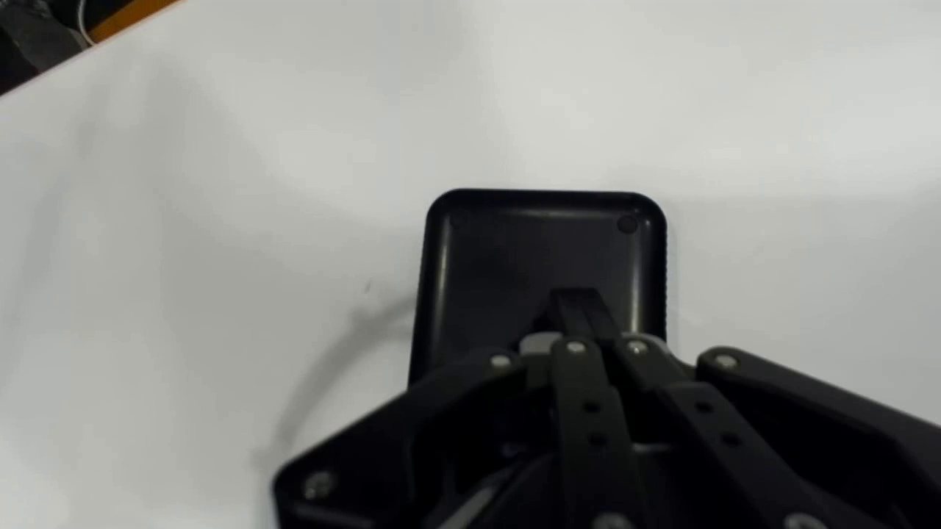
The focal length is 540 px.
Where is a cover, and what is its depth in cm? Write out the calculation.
Location: (508, 257)
Opposite edges: (418, 288), (666, 291)
Apparent size = √((666 − 418)² + (291 − 288)²) = 248 px
True size ≈ 8.4 cm
Depth = focal length × true size / apparent size = 540 × 8.4 / 248 = 18.3 cm
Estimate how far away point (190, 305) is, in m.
0.21
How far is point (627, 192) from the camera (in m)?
0.19
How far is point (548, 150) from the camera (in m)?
0.20
